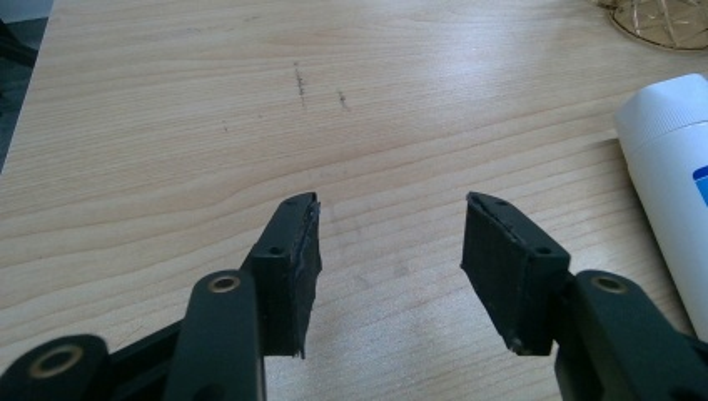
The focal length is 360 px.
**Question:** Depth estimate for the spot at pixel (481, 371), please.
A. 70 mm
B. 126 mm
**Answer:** B.

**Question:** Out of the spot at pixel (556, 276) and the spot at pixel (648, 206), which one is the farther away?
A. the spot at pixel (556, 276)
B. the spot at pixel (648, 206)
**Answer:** B.

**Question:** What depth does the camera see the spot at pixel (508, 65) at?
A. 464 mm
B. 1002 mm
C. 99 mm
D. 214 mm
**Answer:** D.

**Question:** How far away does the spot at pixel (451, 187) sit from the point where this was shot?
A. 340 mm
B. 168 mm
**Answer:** B.

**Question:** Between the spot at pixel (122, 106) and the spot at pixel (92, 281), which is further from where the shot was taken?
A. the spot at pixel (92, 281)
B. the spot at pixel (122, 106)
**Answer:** B.

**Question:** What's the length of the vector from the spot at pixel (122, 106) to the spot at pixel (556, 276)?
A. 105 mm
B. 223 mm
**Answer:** B.

